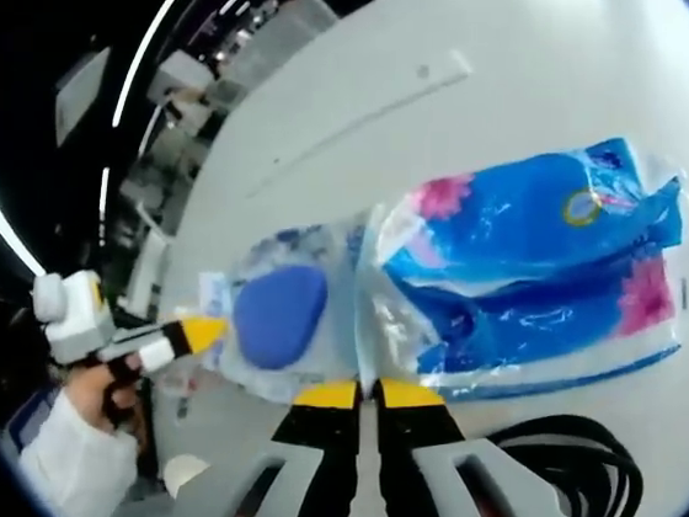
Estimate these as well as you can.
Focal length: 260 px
**Question:** What's the range from the camera to point column 203, row 300 in millimeters?
**Answer:** 235 mm

**Question:** Give the depth of point column 428, row 360 relative to the camera. Give it in millimeters.
**Answer:** 101 mm

**Question:** How far is point column 361, row 132 from point column 452, row 353 in millimeters?
**Answer:** 192 mm

